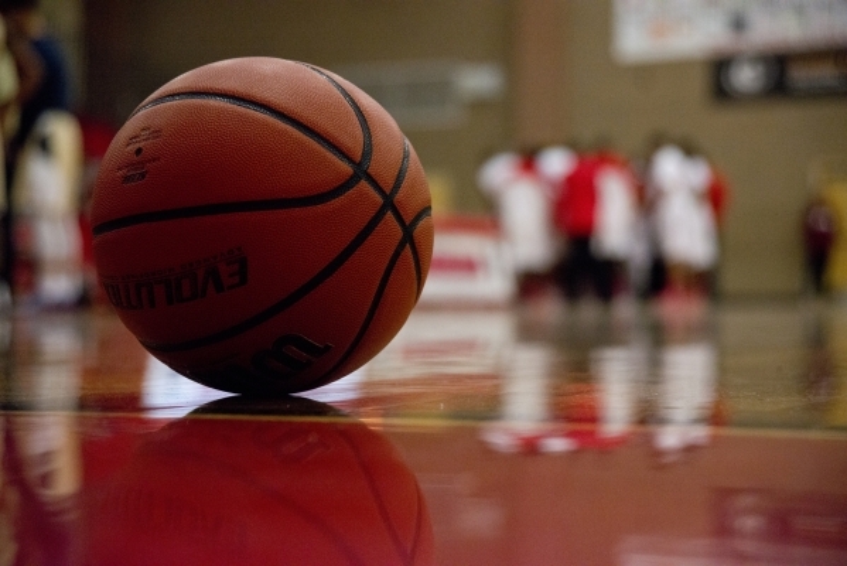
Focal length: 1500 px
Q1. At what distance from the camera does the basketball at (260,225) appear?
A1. Its depth is about 1046 mm.

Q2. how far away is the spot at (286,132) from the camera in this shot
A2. 1058 mm.

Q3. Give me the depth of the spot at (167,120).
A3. About 1062 mm.

